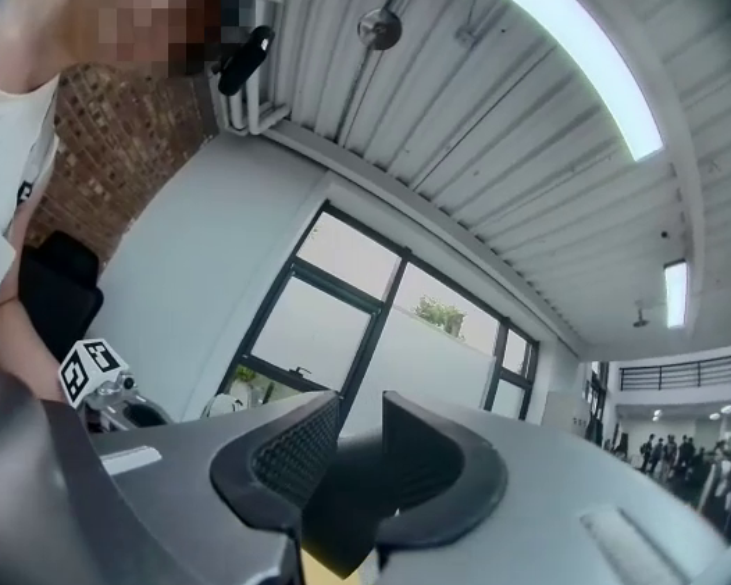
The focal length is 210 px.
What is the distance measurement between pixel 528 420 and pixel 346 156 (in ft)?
12.620

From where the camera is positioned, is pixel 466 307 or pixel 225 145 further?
pixel 466 307

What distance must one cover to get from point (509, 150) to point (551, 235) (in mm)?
914

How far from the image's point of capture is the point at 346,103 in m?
1.237

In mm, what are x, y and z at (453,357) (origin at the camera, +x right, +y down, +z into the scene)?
(939, 695, 2096)

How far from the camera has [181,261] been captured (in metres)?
1.124

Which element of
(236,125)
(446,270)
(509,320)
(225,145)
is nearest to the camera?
(236,125)

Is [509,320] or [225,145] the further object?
[509,320]

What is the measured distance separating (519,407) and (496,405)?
0.575 m

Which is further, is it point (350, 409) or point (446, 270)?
point (446, 270)

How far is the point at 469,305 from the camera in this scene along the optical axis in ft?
7.631

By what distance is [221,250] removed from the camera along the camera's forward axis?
1.240 m

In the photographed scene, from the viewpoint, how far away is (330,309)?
1.717 m

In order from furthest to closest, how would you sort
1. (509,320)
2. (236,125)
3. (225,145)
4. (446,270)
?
(509,320) > (446,270) > (225,145) > (236,125)

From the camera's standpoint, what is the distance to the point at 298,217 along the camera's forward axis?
1470 millimetres

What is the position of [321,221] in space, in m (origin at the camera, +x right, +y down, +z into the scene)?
(-0.405, -0.660, 1.867)

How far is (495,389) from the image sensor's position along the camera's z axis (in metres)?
2.172

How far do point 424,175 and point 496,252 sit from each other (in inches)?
44.79

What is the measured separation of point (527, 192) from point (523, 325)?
6.380ft

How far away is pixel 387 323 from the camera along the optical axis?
6.173ft

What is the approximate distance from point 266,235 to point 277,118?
3.355ft

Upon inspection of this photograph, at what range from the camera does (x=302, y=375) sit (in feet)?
5.032

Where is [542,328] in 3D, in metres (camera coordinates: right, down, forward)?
(2.399, 0.495, 2.352)
